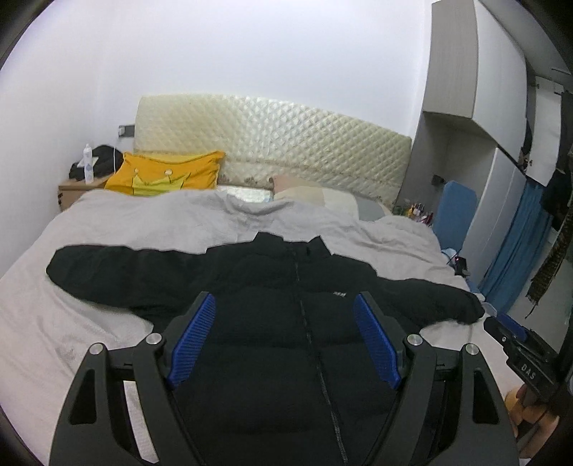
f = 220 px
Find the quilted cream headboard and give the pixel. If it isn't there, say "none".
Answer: (x=272, y=143)
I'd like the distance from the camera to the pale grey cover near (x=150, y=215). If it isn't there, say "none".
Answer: Around 0.649 meters.
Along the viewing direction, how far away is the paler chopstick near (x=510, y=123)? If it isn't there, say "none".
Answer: none
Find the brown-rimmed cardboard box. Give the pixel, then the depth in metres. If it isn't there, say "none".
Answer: none
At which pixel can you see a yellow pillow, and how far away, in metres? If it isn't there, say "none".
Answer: (x=165, y=174), 0.975 meters
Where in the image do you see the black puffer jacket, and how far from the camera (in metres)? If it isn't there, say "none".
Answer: (x=272, y=287), 0.487 meters
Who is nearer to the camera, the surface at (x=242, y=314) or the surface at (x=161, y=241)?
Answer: The surface at (x=242, y=314).
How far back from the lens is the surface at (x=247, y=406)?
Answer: Around 0.228 meters.
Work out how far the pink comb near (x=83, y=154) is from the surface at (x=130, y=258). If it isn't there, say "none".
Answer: none
